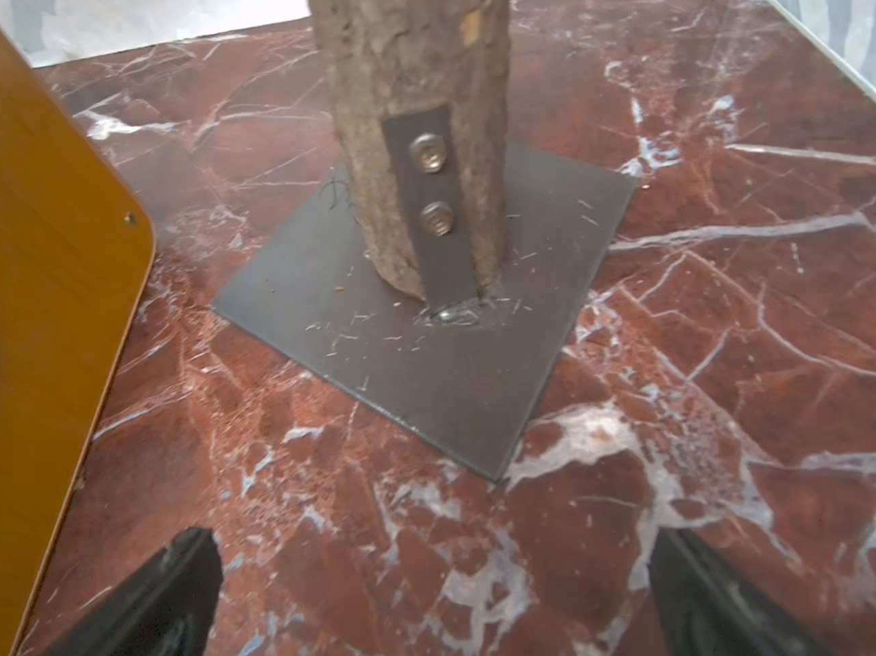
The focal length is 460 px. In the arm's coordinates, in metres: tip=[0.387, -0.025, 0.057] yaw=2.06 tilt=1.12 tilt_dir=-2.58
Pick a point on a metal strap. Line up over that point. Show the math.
Metal strap: pixel (441, 256)
Spot straight below the gripper: (459, 579)
Error right in the picture ≈ -0.002 m
Error up in the picture ≈ 0.090 m
Picture right, in the arm's axes = (cos(yaw), sin(yaw)) = (cos(2.06), sin(2.06)) = (-0.470, 0.883)
Picture up, in the arm's axes = (-sin(yaw), cos(yaw)) = (-0.883, -0.470)
Move = error right * picture right + error up * picture up = -0.002 * (-0.470, 0.883) + 0.090 * (-0.883, -0.470) = (-0.079, -0.044) m
Goal = tip + move = (0.387, -0.025) + (-0.079, -0.044) = (0.308, -0.069) m
Distance to move = sqrt((-0.079)^2 + (-0.044)^2) = 0.090 m
Already lined up (within 0.02 m)? 0.090 >= 0.02, so no
